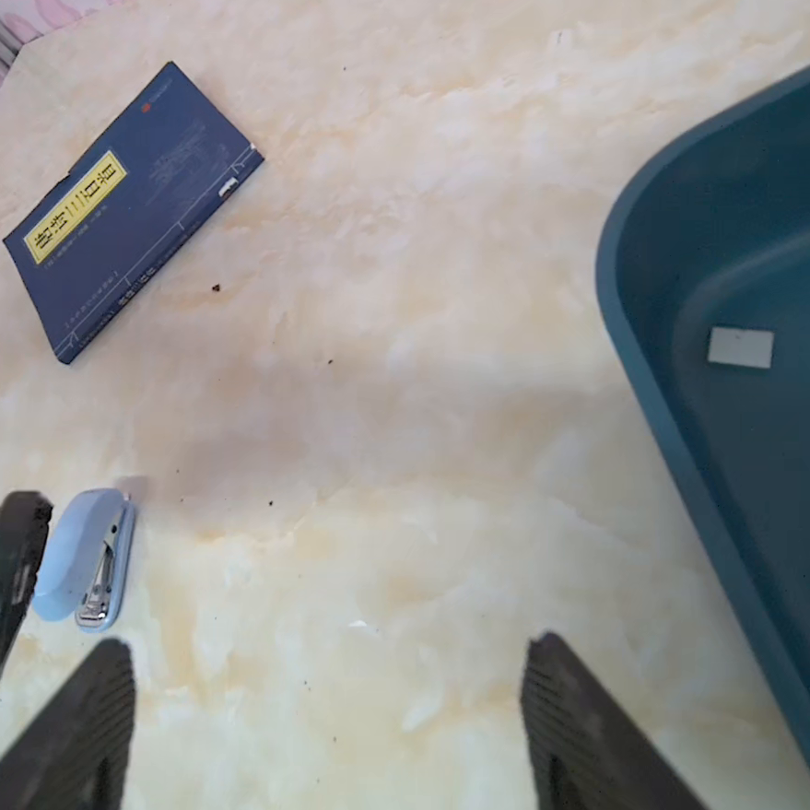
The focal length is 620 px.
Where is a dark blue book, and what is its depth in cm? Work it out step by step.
Position in the image: (170, 157)
Edge pixels: (33, 303), (218, 110)
Size in pixels = √((218 − 33)² + (303 − 110)²) = 267 px
Physical size ≈ 18.4 cm
Distance from the camera = focal length × physical size ÷ size in pixels = 620 × 18.4 ÷ 267 = 42.7 cm
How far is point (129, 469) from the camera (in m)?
0.343
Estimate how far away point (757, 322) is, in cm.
21.1
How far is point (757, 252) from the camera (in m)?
0.217
